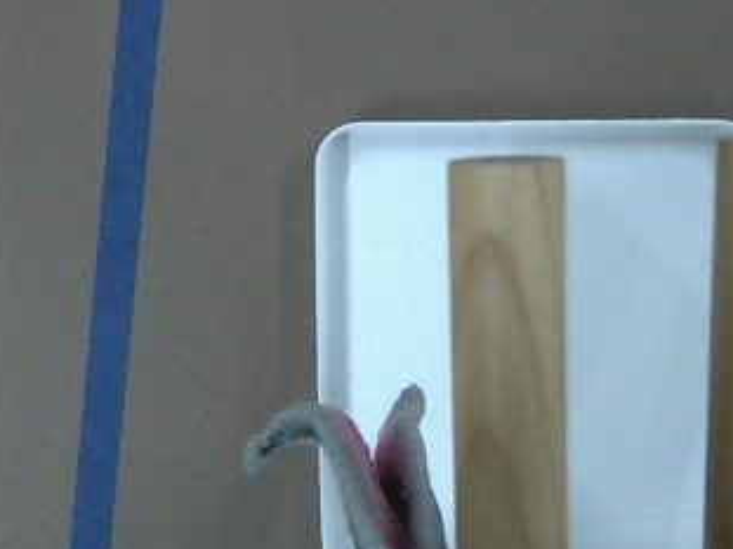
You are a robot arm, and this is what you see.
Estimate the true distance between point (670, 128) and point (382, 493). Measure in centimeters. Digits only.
13.0
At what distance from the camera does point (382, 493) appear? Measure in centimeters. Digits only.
17.1
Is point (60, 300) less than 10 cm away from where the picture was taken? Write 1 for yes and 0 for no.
0
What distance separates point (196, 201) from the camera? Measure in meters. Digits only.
0.265
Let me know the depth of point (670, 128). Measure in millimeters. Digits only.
257
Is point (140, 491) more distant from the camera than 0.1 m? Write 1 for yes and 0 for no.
1
